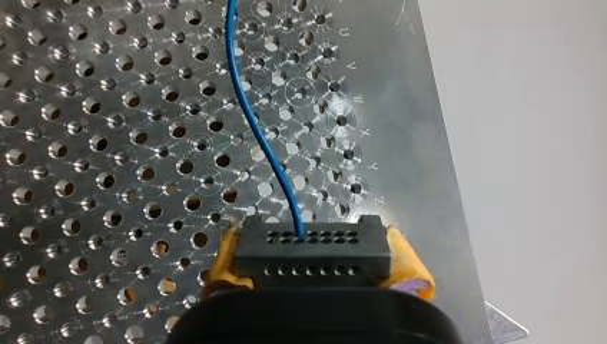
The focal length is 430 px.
Prompt: What distance is pixel <155, 96> from the camera at?
A) 149 mm
B) 232 mm
C) 361 mm
Response: B) 232 mm

Prompt: What depth does the camera see the metal table located at <86, 144> at?
A) 149 mm
B) 224 mm
Response: B) 224 mm

Prompt: Please determine how far apart the metal table located at <86, 144> and pixel <334, 204> are.
A) 271 mm
B) 135 mm
Response: B) 135 mm

Prompt: Pixel <135, 313> and pixel <471, 99>: how much farther off is the second one?
A) 29 mm
B) 48 mm
Response: B) 48 mm

Prompt: does pixel <514, 73> sit closer to the lens than pixel <27, 126> does
A) Yes
B) No
Response: B) No

Prompt: Need depth of pixel <513, 43> from the camera.
A) 276 mm
B) 145 mm
Response: A) 276 mm

Prompt: Is the separation between pixel <334, 204> and the camera under 600 mm?
A) No
B) Yes
Response: B) Yes

Prompt: Based on this photo, what's the distance between pixel <135, 313> and pixel <513, 43>?
A) 150 mm
B) 275 mm
C) 81 mm
D) 504 mm
Response: B) 275 mm

